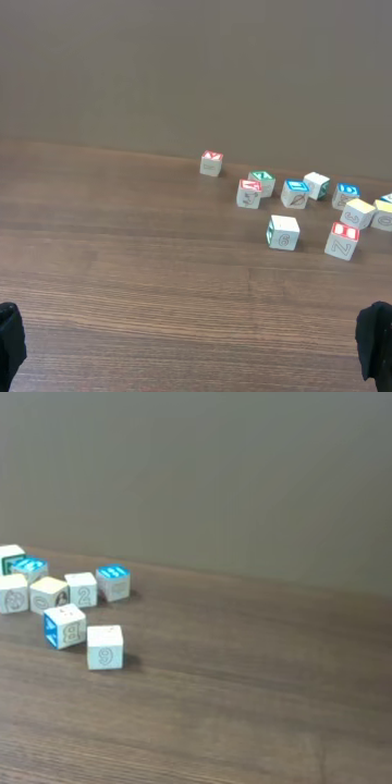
- How long would a straight line from the cubes at (10, 591) to pixel (325, 617) be?
- Close to 0.357m.
- Next, the distance between pixel (60, 683) and pixel (271, 665).
- About 0.196m apart.
- The cubes at (10, 591) is further than pixel (60, 683) by how much?
- Around 0.083m, I think.
- Work out whether pixel (215, 723) or pixel (146, 398) is the more distant one.
- I think pixel (146, 398).
